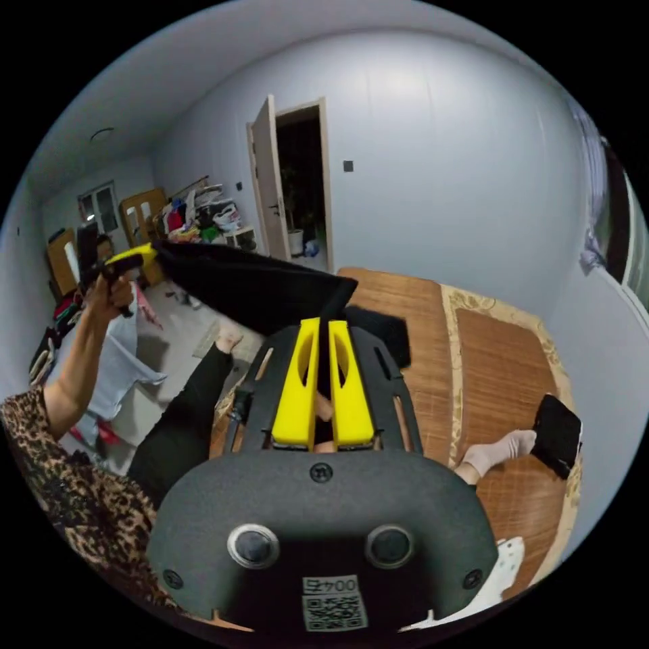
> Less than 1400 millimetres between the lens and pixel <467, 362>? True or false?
true
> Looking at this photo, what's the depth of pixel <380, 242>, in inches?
approx. 79.0 inches
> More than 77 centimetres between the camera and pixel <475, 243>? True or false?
true
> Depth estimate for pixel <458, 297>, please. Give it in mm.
approx. 1276 millimetres
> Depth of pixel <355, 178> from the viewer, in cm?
approx. 168.5 centimetres
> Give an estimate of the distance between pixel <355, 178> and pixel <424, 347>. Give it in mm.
approx. 1933 millimetres
